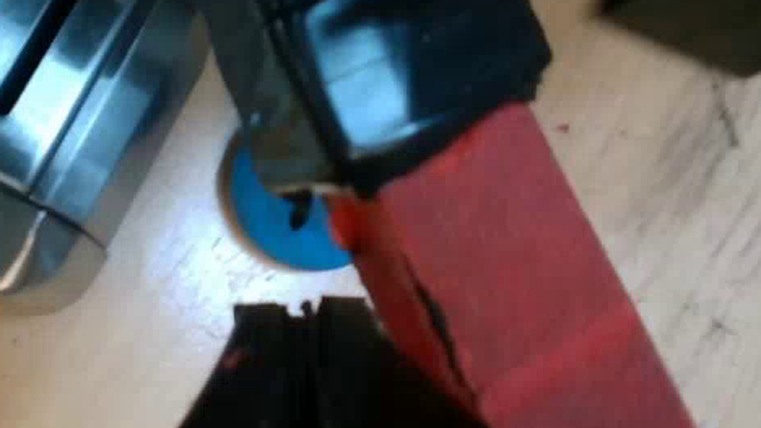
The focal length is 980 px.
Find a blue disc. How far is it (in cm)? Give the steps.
Location: (308, 248)
Endpoints: (230, 182), (348, 265)
Size in the image = sqrt((348 - 230)^2 + (265 - 182)^2) = 144 px
Actual size ≈ 4.1 cm
Depth = focal length * actual size / size in the image = 980 * 4.1 / 144 = 27.9 cm
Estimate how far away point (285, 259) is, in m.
0.276
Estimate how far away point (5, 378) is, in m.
0.262
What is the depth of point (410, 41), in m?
0.097
